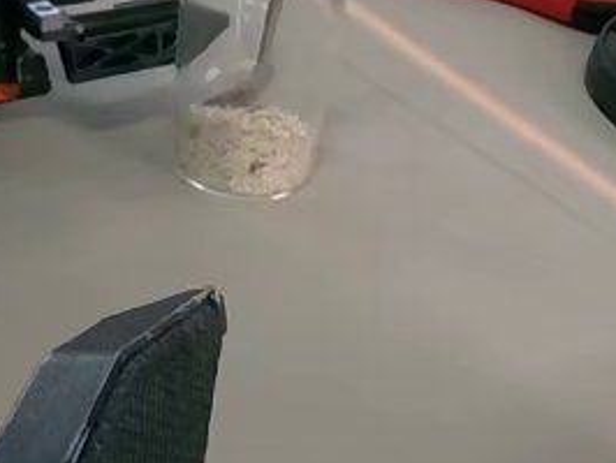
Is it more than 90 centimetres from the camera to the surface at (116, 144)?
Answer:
no
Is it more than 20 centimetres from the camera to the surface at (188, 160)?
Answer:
yes
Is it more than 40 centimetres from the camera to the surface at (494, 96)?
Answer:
yes
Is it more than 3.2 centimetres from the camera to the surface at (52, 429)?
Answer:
yes
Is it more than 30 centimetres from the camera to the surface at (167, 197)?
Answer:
yes
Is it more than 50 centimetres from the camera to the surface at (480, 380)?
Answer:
no
